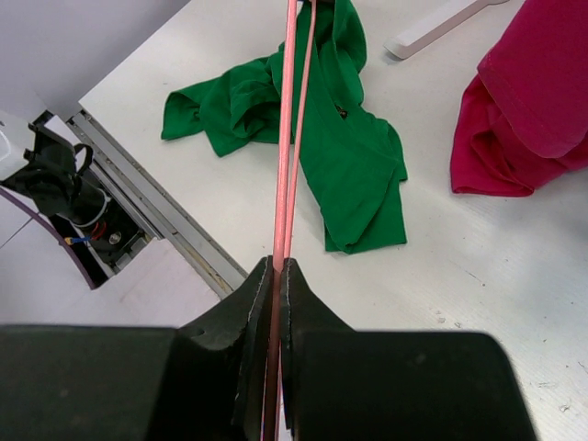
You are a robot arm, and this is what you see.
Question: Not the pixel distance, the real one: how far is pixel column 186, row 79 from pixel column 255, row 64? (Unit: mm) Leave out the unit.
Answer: 180

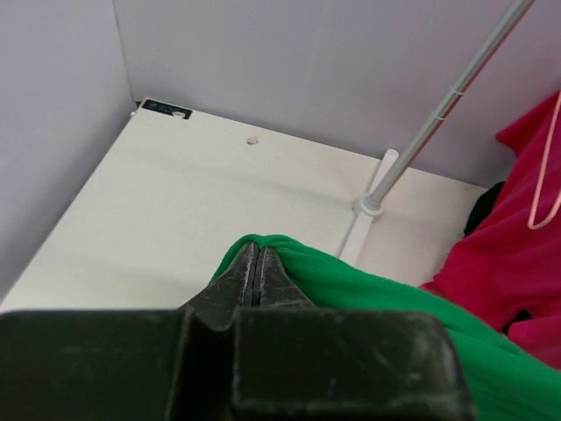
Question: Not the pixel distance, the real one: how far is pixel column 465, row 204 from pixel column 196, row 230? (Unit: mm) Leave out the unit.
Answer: 586

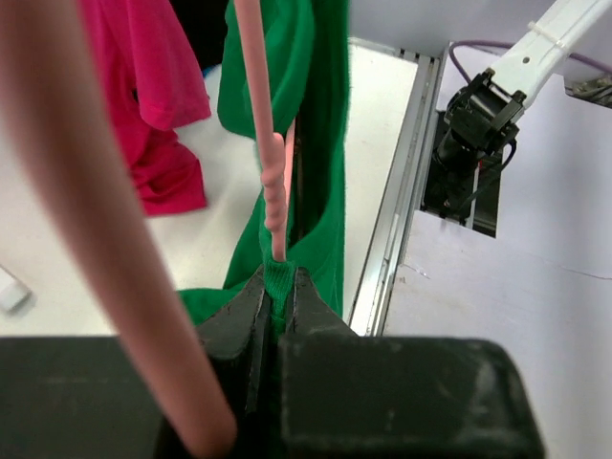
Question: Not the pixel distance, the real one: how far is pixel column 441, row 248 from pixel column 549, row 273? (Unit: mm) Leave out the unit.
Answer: 157

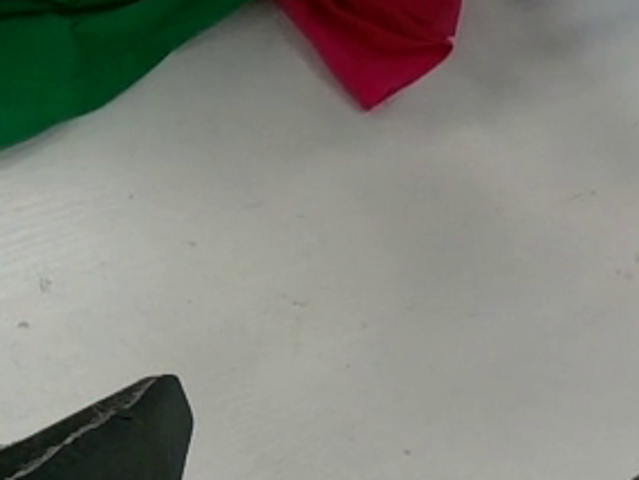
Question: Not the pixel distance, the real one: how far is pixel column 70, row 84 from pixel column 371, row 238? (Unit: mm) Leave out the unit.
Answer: 158

